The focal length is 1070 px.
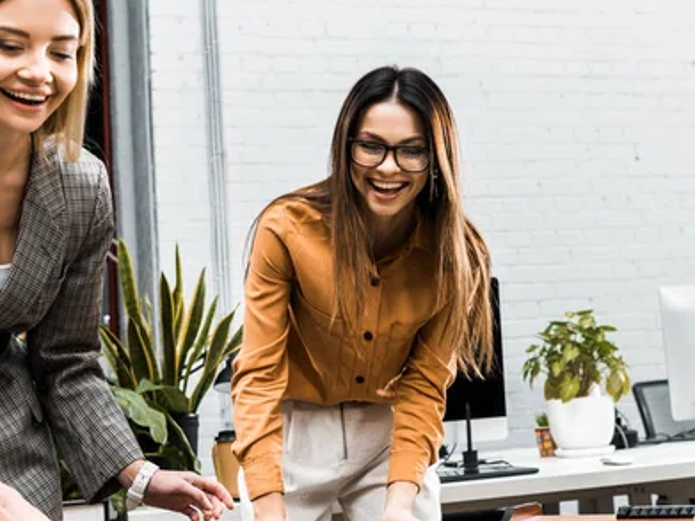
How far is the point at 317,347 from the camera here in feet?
6.62

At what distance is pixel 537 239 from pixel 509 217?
0.54 ft

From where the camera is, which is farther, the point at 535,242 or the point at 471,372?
the point at 535,242

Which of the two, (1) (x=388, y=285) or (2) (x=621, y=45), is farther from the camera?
(2) (x=621, y=45)

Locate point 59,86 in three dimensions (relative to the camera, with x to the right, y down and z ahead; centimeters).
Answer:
(-38, -23, 141)

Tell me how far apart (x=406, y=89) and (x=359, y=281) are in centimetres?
35

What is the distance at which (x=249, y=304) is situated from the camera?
1961mm

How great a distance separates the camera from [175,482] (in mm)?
1507

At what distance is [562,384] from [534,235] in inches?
64.7

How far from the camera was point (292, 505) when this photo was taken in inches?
80.8

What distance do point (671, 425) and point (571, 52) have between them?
5.84 ft

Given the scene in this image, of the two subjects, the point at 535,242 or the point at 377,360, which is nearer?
the point at 377,360

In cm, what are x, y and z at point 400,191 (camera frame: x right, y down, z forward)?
(9, -12, 188)

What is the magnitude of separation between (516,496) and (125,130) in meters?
2.62

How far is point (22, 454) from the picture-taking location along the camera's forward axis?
1.50m

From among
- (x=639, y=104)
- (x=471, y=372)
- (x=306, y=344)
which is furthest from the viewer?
(x=639, y=104)

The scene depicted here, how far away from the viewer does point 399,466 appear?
1927 millimetres

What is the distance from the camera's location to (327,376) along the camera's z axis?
2.02m

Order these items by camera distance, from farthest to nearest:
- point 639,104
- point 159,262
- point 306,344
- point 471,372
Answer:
point 639,104
point 159,262
point 471,372
point 306,344

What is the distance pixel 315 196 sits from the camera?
2.01 meters

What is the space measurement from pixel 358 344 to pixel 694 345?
2.06m

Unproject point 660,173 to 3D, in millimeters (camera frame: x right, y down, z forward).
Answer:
(1463, -407, 5104)

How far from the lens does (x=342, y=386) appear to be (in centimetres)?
203
